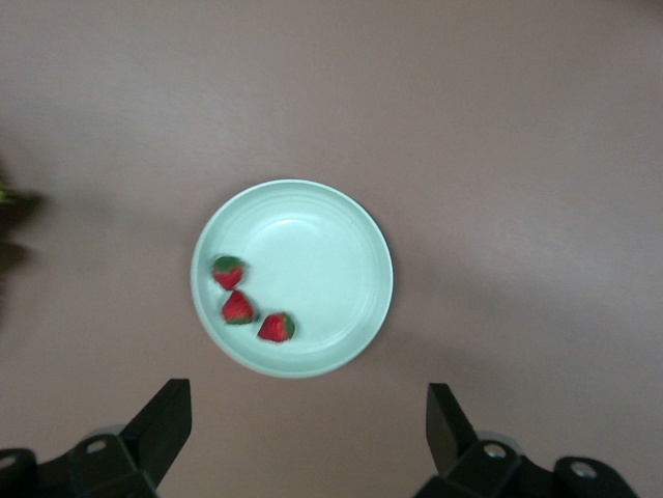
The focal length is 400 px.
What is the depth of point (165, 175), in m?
0.409
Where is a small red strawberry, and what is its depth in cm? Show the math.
Pixel: (229, 267)
Edge pixels: (217, 281), (239, 259)
Size in the image = sqrt((239 - 217)^2 + (281 - 259)^2) = 31 px
Real size: about 3.0 cm
Distance from the camera = focal length * real size / size in the image = 400 * 3.0 / 31 = 38.7 cm
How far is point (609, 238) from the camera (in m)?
0.419
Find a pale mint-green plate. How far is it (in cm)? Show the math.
Pixel: (314, 249)
Edge pixels: (191, 278), (392, 278)
Size in the image = 392 - 191 = 201 px
Real size: about 19.9 cm
Distance from the camera = focal length * real size / size in the image = 400 * 19.9 / 201 = 39.6 cm
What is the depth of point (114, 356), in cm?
43.6
